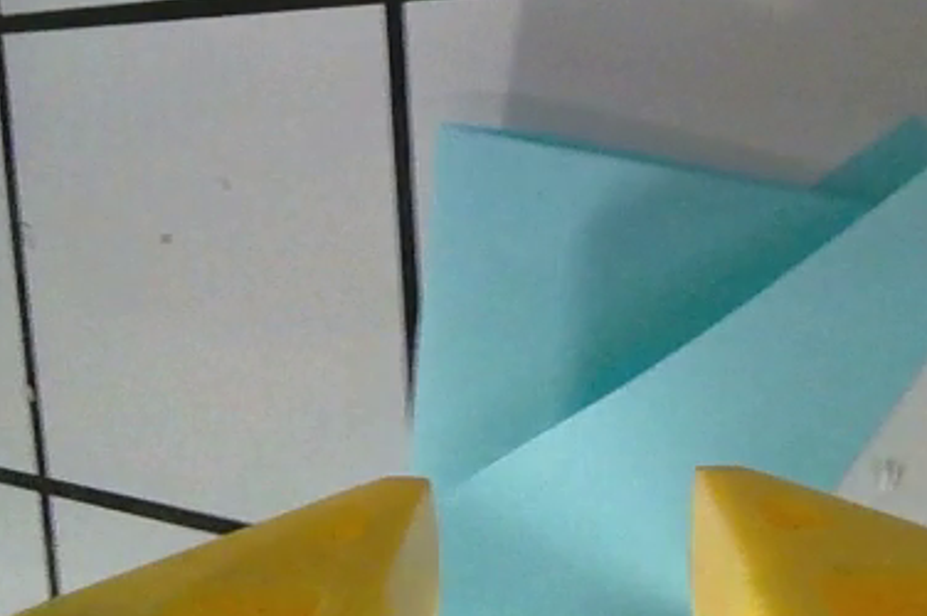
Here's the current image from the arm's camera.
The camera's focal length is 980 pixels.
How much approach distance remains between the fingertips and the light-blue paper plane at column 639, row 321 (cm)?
5.2 cm
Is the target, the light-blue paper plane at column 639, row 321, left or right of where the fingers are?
right
